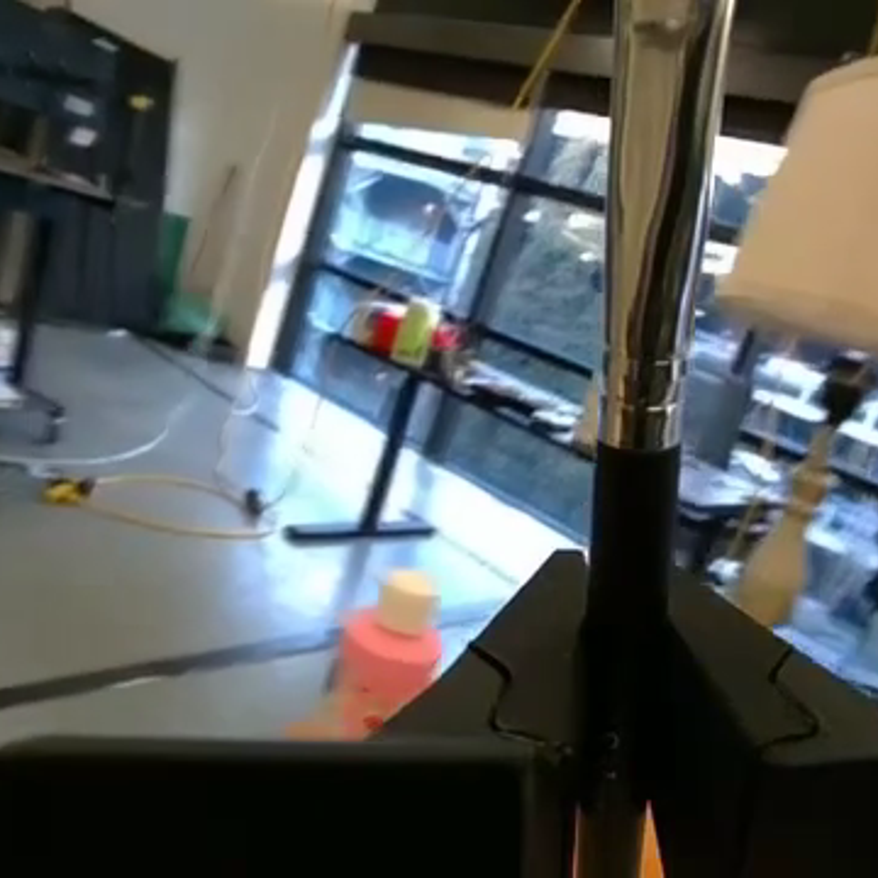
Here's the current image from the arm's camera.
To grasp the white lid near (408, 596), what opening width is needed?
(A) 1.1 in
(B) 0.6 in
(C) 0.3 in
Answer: (A)
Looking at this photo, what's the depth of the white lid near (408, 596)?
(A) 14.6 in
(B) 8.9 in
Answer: (A)
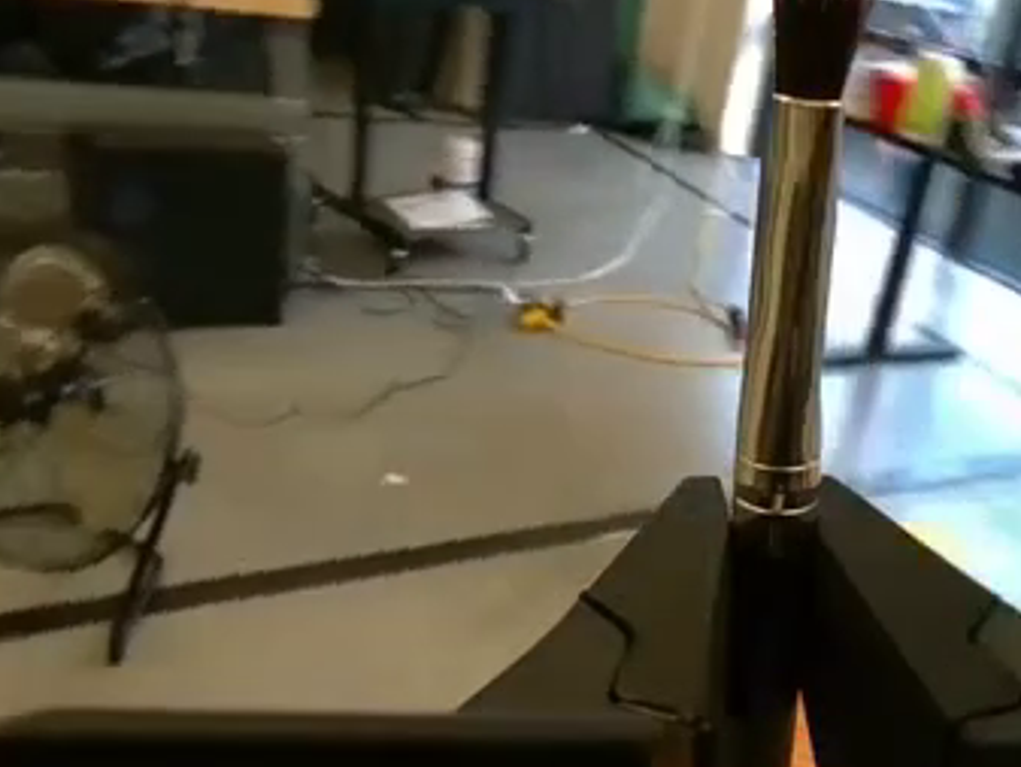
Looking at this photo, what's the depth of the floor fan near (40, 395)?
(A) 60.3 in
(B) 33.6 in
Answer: (A)
